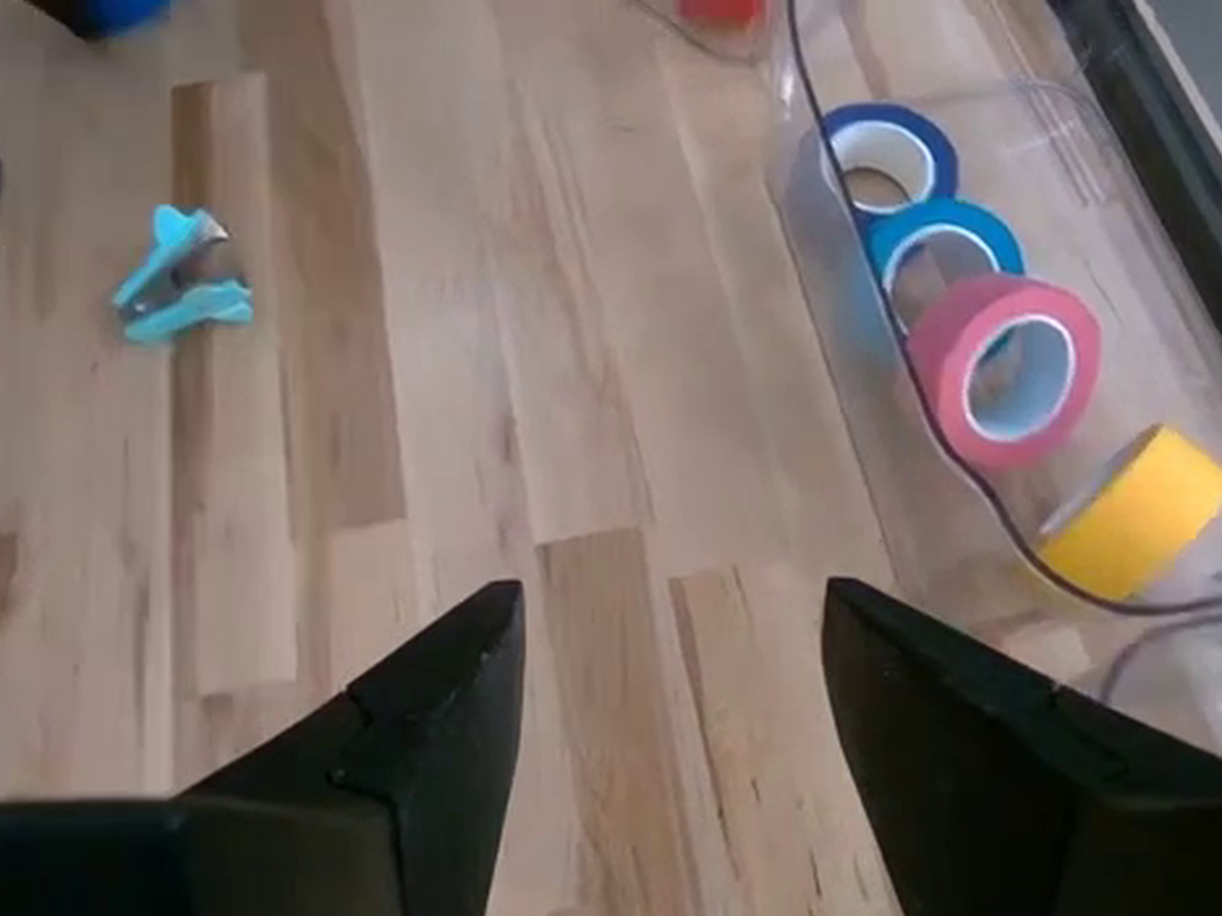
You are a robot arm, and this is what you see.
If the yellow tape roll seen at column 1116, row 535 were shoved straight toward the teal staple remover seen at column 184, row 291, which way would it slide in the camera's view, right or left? Left.
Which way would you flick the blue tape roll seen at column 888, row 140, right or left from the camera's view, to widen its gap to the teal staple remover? Right.
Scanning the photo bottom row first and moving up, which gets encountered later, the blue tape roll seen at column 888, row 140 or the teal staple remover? The blue tape roll.
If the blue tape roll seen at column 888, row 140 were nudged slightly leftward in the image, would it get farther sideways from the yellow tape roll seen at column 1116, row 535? Yes.
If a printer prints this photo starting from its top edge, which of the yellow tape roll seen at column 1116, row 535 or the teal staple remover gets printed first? The teal staple remover.
